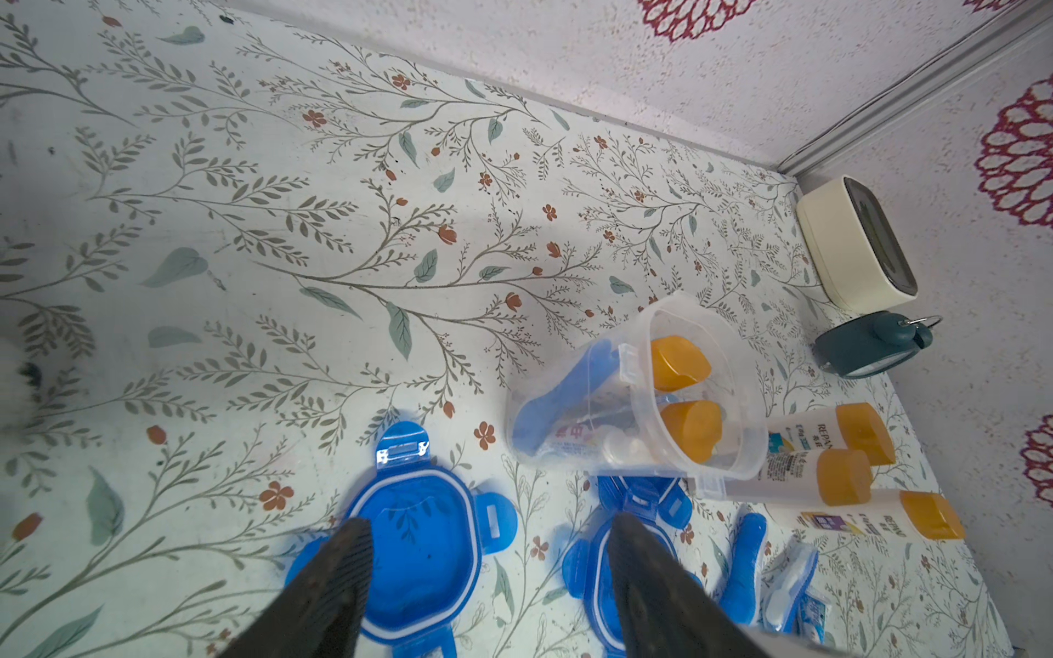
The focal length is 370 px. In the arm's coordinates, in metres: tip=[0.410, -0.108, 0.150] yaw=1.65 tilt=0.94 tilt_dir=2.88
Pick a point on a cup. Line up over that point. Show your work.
Cup: pixel (637, 398)
Where the gripper would land: (399, 511)
Error right in the picture ≈ 0.067 m
Error up in the picture ≈ 0.041 m
Picture right, in the arm's axes = (cos(yaw), sin(yaw)) = (cos(1.65), sin(1.65)) = (-0.079, 0.997)
Picture up, in the arm's axes = (-sin(yaw), cos(yaw)) = (-0.997, -0.079)
Move = error right × picture right + error up × picture up = 0.067 × (-0.079, 0.997) + 0.041 × (-0.997, -0.079) = (-0.046, 0.064) m
Target = tip + move = (0.410, -0.108) + (-0.046, 0.064) = (0.364, -0.044) m
Length of the move = √((-0.046)² + 0.064²) = 0.079 m
Lined up already (within 0.02 m)? 0.079 ≥ 0.02, so no
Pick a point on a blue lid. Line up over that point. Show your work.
Blue lid: pixel (420, 546)
Where the gripper would land: (399, 511)
Error right in the picture ≈ 0.014 m
Error up in the picture ≈ -0.018 m
Picture right, in the arm's axes = (cos(yaw), sin(yaw)) = (cos(1.65), sin(1.65)) = (-0.079, 0.997)
Picture up, in the arm's axes = (-sin(yaw), cos(yaw)) = (-0.997, -0.079)
Move = error right × picture right + error up × picture up = 0.014 × (-0.079, 0.997) + (-0.018) × (-0.997, -0.079) = (0.017, 0.015) m
Target = tip + move = (0.410, -0.108) + (0.017, 0.015) = (0.427, -0.093) m
Length of the move = √(0.017² + 0.015²) = 0.023 m
Lined up already (within 0.02 m)? 0.023 ≥ 0.02, so no
